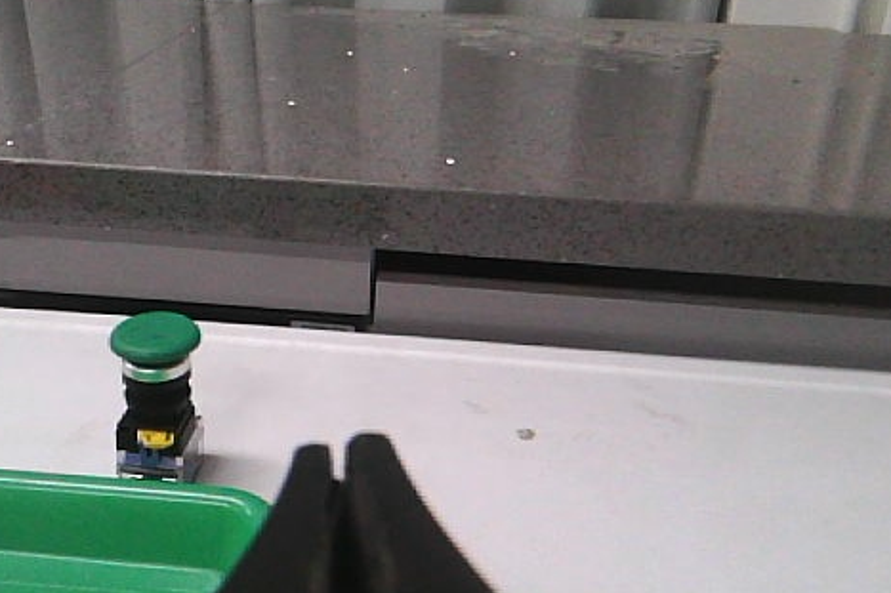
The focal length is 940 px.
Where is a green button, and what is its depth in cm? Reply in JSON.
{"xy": [155, 338], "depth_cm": 39.6}
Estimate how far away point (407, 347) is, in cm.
54.4
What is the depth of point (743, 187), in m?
0.529
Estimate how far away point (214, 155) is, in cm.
55.5
